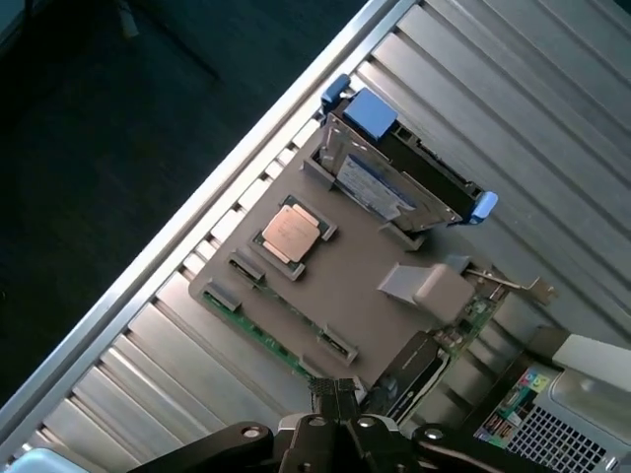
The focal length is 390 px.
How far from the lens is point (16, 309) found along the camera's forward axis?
119.1 centimetres

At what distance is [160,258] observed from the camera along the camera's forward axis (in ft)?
1.238

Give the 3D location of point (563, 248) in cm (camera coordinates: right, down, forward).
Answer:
(25.2, 0.8, 39.0)

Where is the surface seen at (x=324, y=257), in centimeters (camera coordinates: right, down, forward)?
(1.0, 1.6, 37.0)

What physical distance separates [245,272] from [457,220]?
191mm

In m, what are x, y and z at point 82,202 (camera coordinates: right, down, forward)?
(-0.738, -0.123, 1.223)

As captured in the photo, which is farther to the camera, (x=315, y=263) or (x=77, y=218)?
(x=77, y=218)

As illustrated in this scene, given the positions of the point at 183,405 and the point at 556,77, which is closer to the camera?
the point at 183,405

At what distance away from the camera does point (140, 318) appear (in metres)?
0.373

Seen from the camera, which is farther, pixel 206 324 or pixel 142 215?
pixel 142 215

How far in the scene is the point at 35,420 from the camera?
1.196 ft

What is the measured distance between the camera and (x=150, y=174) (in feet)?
4.044

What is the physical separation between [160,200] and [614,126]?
1.153 m

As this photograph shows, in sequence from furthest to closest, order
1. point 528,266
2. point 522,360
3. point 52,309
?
point 52,309 → point 528,266 → point 522,360

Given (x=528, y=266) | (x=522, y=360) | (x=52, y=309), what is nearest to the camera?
(x=522, y=360)

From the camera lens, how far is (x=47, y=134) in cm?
123.8

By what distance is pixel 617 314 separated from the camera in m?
0.388

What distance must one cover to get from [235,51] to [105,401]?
3.914 feet

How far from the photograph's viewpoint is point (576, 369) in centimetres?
29.5

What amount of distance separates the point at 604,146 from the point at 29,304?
1.460 metres

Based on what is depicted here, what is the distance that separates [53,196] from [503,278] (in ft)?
4.370

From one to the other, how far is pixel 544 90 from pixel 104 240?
1.226 metres

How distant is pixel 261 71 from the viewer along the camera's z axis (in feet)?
4.154
